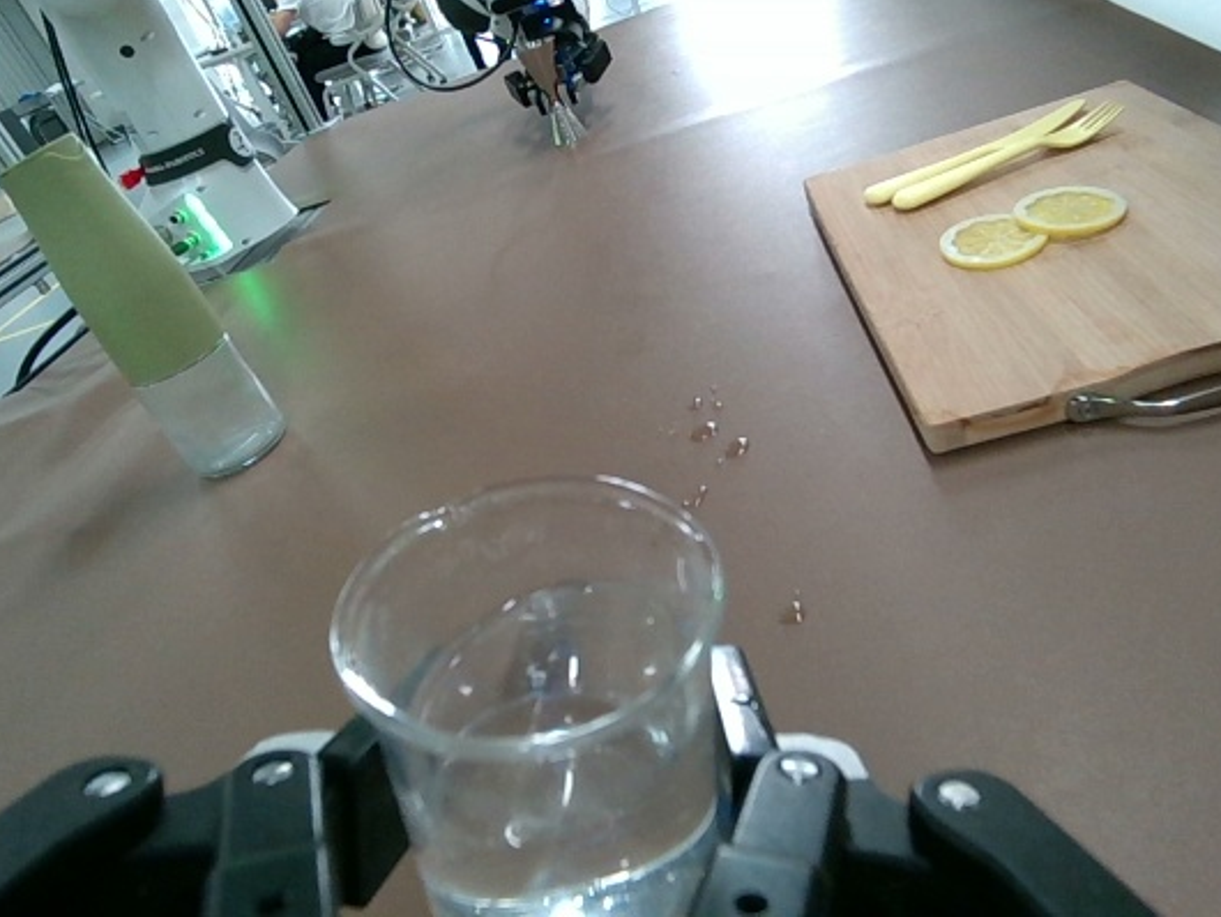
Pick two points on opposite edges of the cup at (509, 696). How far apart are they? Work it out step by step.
True size ≈ 5.2 cm
Endpoints: (351, 696), (713, 696)
Size in pixels = 713 − 351 = 362 px
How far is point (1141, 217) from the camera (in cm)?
47.9
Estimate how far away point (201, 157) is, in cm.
104.1
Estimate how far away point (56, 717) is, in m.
0.453
